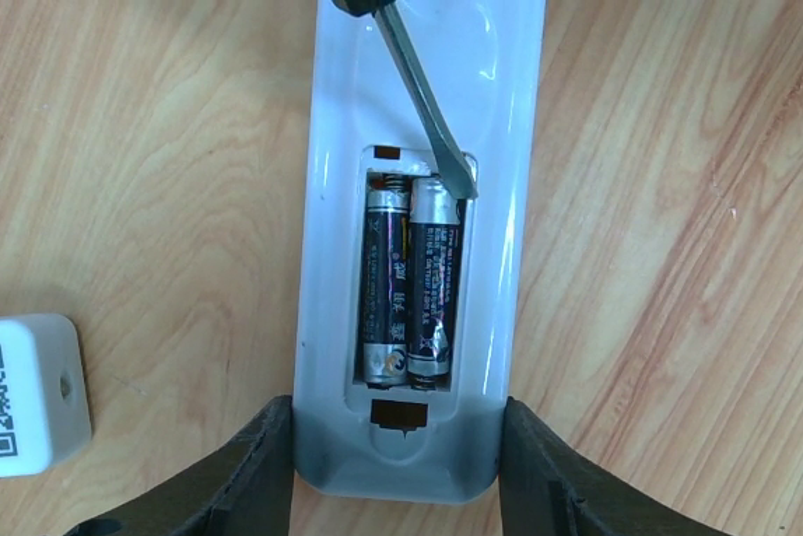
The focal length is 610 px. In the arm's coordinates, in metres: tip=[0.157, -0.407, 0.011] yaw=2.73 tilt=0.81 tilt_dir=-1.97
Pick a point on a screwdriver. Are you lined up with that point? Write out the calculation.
Screwdriver: pixel (458, 181)
Where the gripper would land, going straight down: (399, 412)
Gap right in the picture ~ 0.011 m
Gap up in the picture ~ 0.053 m
Picture right, in the arm's axes = (cos(yaw), sin(yaw)) = (cos(2.73), sin(2.73)) = (-0.916, 0.400)
Picture up, in the arm's axes = (-sin(yaw), cos(yaw)) = (-0.400, -0.916)
Move = gap right * picture right + gap up * picture up = 0.011 * (-0.916, 0.400) + 0.053 * (-0.400, -0.916) = (-0.031, -0.044) m
Target = tip + move = (0.157, -0.407) + (-0.031, -0.044) = (0.126, -0.451) m
Length of the move = sqrt((-0.031)**2 + (-0.044)**2) = 0.054 m
Lined up (within 0.02 m)? 0.054 >= 0.02, so no
